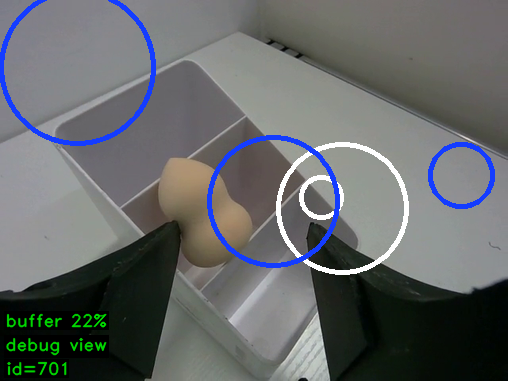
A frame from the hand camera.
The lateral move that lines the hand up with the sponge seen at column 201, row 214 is 1.9 centimeters to the left.
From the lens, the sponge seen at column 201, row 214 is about 14.7 centimeters away.
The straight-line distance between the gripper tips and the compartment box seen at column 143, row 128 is 9.5 centimeters.
